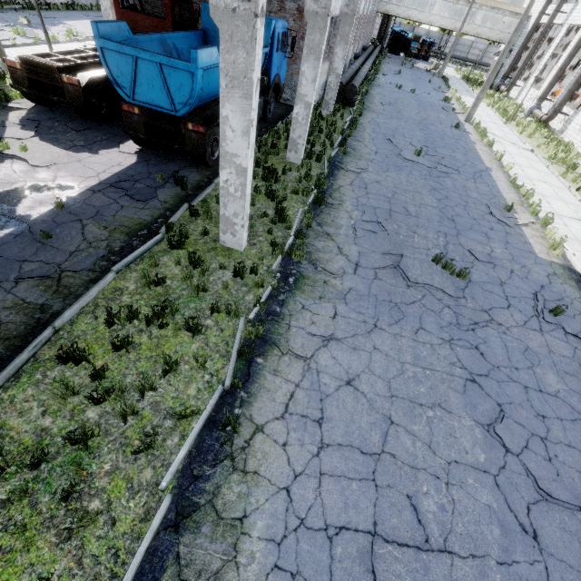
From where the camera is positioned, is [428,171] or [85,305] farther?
[428,171]

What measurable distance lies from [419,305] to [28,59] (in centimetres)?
1428

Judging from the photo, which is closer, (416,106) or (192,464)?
(192,464)

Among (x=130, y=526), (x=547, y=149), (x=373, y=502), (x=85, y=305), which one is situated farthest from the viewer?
(x=547, y=149)

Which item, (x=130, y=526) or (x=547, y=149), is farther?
(x=547, y=149)

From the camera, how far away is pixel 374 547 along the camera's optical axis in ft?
12.1

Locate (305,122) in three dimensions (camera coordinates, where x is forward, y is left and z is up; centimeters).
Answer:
(1038, -54, 602)

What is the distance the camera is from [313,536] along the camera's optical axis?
367cm

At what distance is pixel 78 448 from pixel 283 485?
2798 millimetres

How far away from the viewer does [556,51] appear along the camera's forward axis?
1180 inches

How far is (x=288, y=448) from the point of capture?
4.32 m

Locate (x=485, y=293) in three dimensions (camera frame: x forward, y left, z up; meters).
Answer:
(7.77, -5.21, -0.08)

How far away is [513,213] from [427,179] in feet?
11.9

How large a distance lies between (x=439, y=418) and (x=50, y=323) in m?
6.97

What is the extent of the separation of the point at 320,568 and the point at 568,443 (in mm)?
4943

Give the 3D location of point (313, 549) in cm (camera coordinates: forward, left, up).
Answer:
(359, -29, -320)

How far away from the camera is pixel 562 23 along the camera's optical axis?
96.7ft

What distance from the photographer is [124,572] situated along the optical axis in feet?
10.5

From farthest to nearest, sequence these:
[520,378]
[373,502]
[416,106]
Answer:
[416,106], [520,378], [373,502]

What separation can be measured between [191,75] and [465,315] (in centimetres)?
912

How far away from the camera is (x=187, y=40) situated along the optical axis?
34.7ft

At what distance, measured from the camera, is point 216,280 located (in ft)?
21.0

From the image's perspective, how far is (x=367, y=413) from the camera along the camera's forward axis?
4.91 meters
